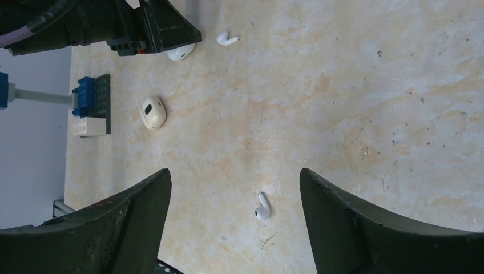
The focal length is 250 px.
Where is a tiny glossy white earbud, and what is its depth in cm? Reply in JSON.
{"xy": [262, 211], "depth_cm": 29.0}
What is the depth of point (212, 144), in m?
0.347
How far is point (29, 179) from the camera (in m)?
0.647
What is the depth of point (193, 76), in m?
0.374
